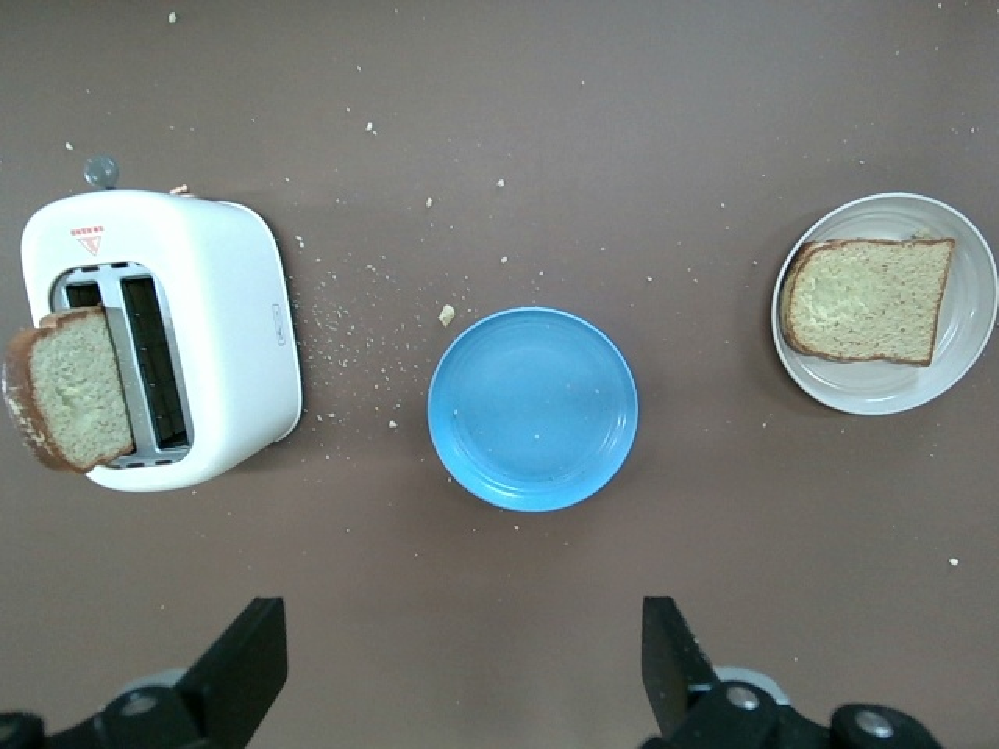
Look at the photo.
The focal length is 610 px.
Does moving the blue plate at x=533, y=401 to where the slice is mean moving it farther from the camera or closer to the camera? closer
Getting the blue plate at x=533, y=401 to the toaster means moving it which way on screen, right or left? left
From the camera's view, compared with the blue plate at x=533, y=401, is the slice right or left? left
